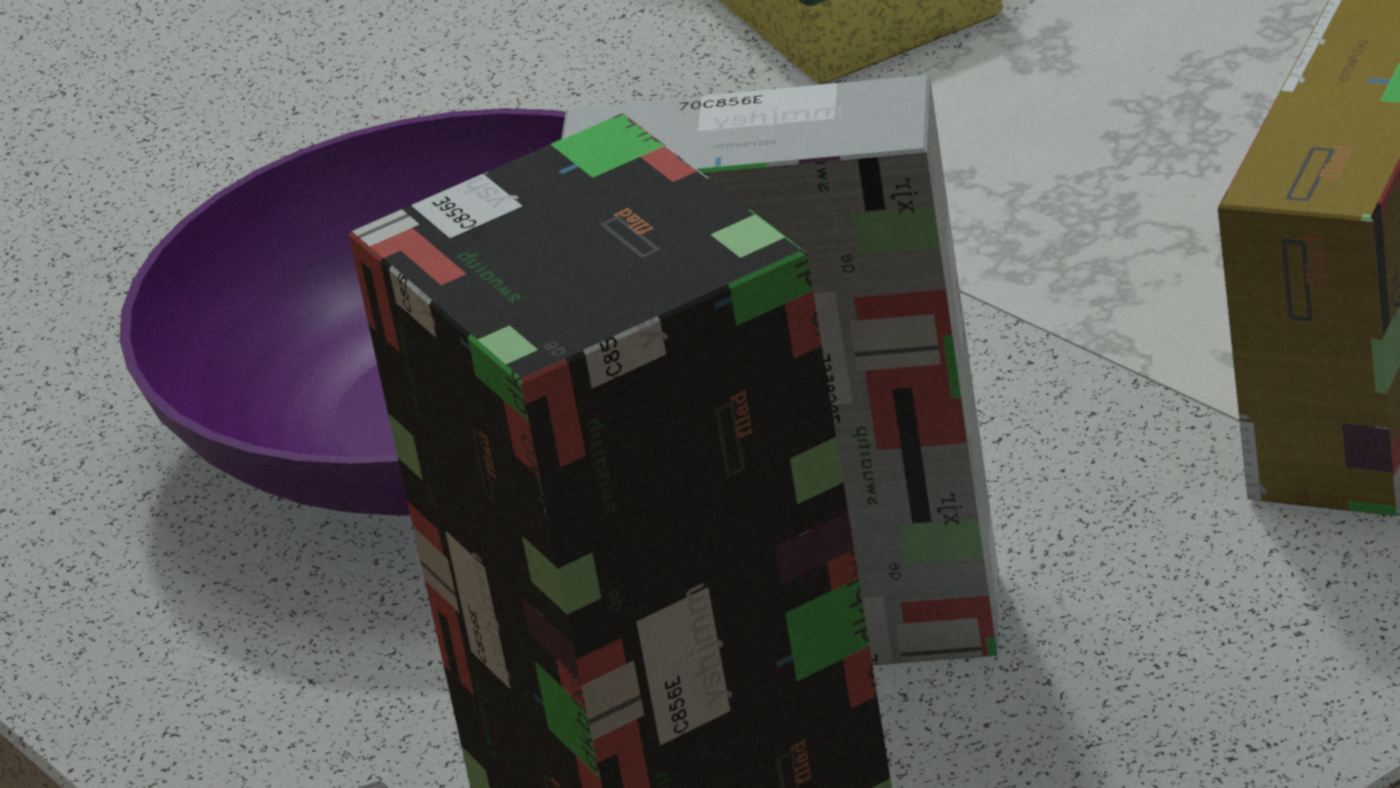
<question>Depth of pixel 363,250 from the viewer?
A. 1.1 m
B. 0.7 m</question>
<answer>A</answer>
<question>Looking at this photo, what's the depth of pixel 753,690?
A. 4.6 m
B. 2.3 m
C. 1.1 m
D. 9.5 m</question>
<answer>C</answer>
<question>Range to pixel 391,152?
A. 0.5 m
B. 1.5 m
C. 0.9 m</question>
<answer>B</answer>
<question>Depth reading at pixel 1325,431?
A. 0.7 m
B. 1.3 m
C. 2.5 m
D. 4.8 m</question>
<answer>B</answer>
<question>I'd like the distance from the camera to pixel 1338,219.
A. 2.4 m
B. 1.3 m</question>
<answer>B</answer>
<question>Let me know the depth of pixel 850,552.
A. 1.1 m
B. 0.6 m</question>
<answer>A</answer>
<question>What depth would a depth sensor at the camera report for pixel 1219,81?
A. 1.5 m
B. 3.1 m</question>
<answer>A</answer>
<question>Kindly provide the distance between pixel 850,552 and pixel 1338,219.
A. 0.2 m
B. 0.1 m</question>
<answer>A</answer>
